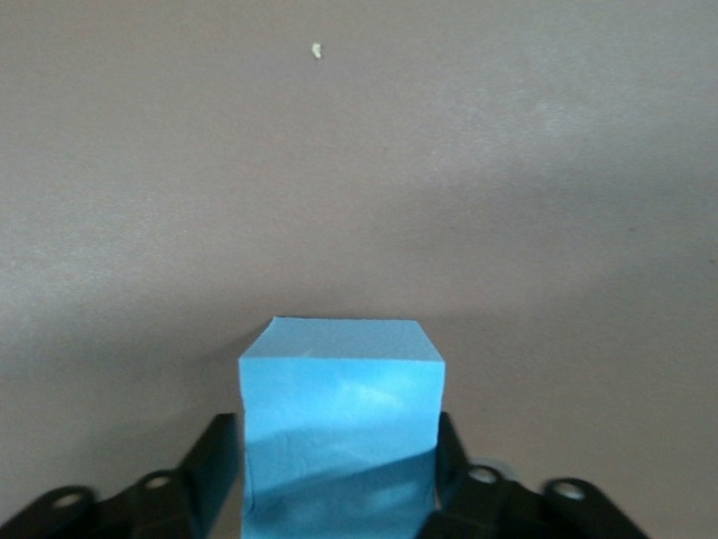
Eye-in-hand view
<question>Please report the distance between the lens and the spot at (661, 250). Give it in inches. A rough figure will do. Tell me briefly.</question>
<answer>In camera coordinates, the spot at (661, 250) has a depth of 7 in.</answer>
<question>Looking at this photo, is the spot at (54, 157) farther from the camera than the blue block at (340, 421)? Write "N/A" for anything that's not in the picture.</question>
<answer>yes</answer>
